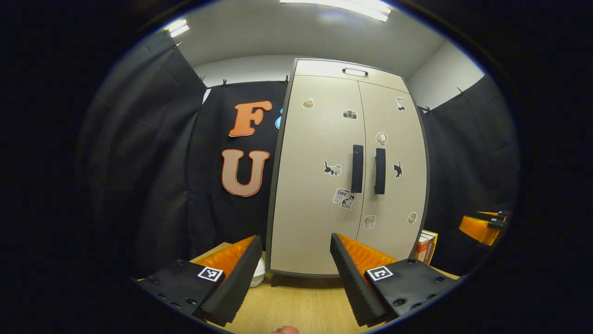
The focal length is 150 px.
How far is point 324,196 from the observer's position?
423 mm

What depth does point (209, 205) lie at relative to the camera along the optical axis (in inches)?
34.89

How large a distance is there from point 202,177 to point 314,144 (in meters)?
0.801

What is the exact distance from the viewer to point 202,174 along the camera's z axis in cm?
84.5

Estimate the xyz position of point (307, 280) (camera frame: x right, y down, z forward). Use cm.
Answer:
(4.9, 54.4, 47.1)

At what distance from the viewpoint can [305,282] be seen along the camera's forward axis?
0.459 metres

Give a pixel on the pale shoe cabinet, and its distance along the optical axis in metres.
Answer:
[319,185], 0.429 metres

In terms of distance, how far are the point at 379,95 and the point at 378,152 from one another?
29.7 cm

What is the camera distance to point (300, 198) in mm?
429

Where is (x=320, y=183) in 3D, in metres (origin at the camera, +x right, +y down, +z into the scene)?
(0.073, 0.044, 0.430)

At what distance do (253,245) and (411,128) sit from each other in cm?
60.6

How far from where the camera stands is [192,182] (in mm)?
782

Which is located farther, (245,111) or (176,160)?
(245,111)

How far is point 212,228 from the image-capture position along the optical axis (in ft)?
2.879

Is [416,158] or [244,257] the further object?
[416,158]

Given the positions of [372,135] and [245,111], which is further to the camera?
[245,111]

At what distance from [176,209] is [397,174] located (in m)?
1.096

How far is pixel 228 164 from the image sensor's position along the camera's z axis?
901 mm
